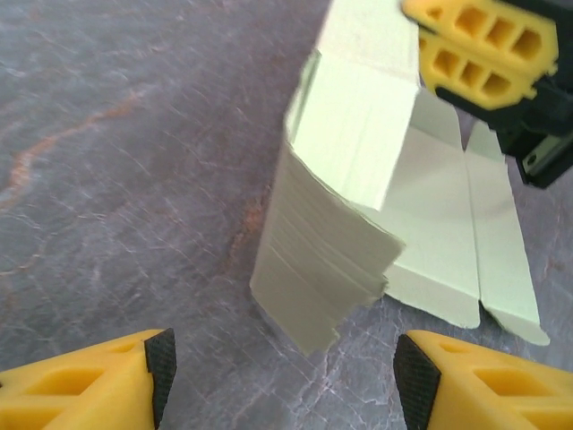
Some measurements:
Question: What's the 3D distance the box at (349, 170) to point (507, 13) in cm? Answer in JSON.
Answer: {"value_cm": 9.3}

Question: I wonder if point (545, 266) is further away from the camera than the box at (349, 170). Answer in JSON.
Answer: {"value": true}

Question: Need the farther of point (408, 219) and point (493, 136) from the camera. Answer in JSON.
Answer: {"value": "point (493, 136)"}

